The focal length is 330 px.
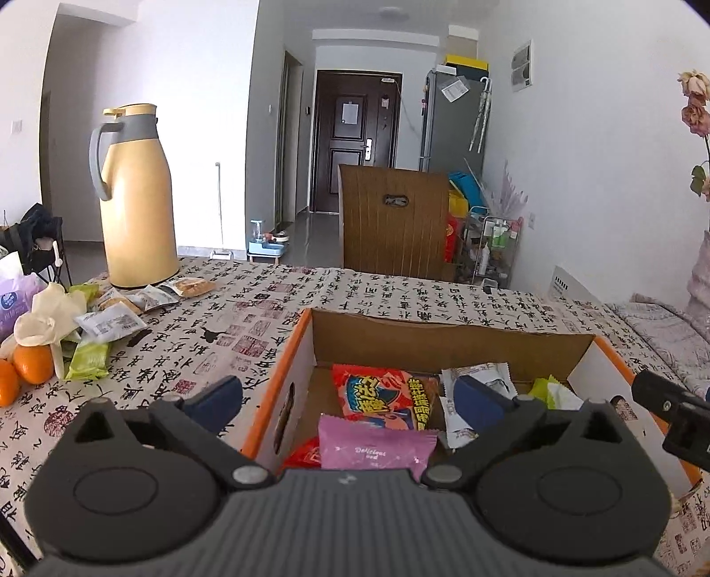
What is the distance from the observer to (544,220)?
151.5 centimetres

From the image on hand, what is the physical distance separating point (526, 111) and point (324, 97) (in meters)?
3.22

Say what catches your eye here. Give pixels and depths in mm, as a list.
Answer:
- wooden chair (393, 222): 1096 mm
- red packet (377, 395): 274 mm
- tall yellow thermos jug (136, 199): 439 mm
- pink packet (375, 448): 181 mm
- orange-edged cardboard box (447, 334): 318 mm

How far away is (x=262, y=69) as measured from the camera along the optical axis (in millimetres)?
2307

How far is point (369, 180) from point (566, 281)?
0.98 meters

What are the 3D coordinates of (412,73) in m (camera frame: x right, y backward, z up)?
(0.868, -3.712, 3.040)

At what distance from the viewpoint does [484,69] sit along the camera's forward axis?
2.34m

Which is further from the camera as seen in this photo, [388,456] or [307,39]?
[307,39]

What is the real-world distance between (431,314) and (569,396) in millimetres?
263

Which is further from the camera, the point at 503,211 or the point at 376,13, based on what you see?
the point at 376,13

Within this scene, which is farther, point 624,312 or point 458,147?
point 458,147

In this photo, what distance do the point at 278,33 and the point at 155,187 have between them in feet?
10.07

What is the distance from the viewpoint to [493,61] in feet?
7.16

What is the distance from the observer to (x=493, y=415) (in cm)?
9.9

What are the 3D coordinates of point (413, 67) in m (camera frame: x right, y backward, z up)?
(0.880, -3.668, 3.117)

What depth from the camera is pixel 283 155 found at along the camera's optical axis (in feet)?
11.57

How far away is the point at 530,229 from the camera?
1.70 m

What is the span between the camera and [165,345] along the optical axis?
356 mm
